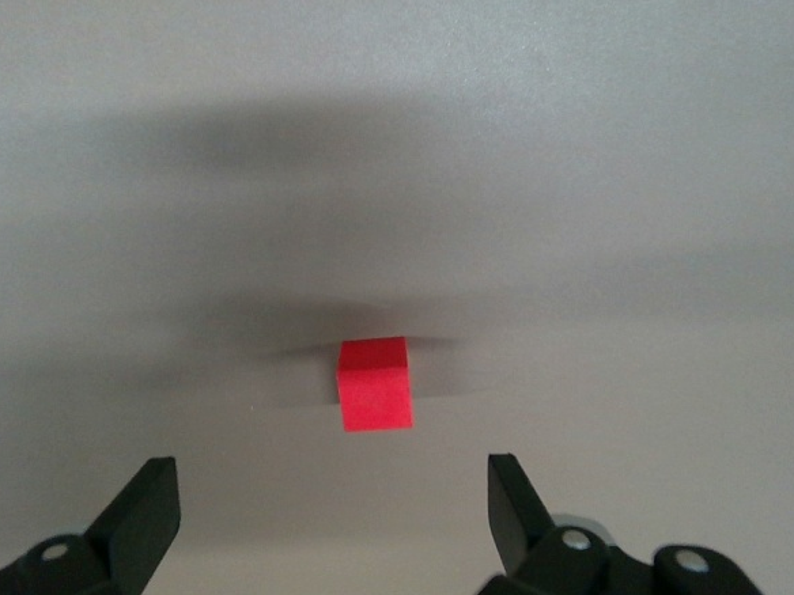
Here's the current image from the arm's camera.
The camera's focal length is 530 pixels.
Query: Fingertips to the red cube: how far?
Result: The distance separating the red cube from the fingertips is 3.7 inches.
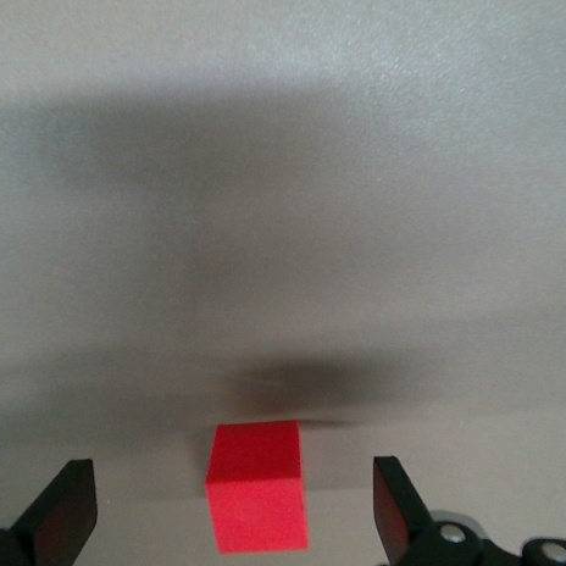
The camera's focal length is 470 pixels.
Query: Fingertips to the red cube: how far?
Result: The distance separating the red cube from the fingertips is 0.5 inches.
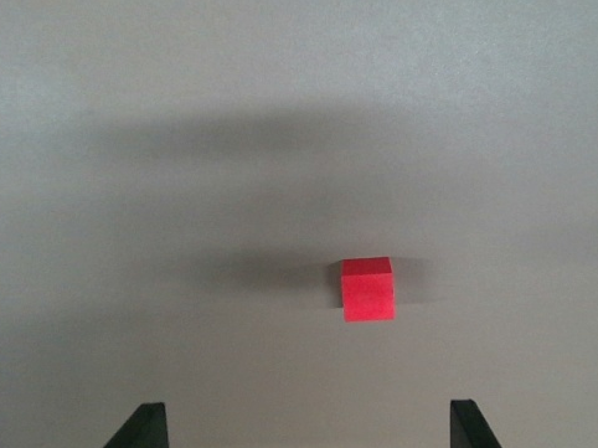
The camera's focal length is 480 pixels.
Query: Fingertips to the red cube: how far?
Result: The distance separating the red cube from the fingertips is 6.7 inches.
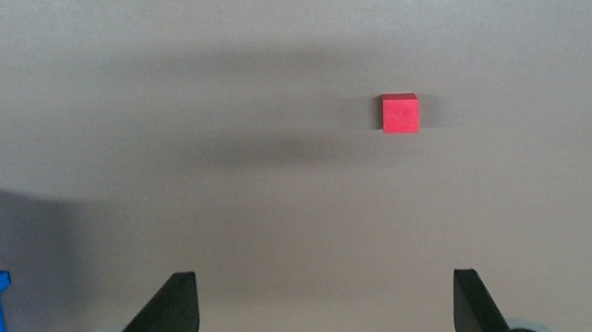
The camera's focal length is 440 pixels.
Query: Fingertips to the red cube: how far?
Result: The distance separating the red cube from the fingertips is 11.4 inches.
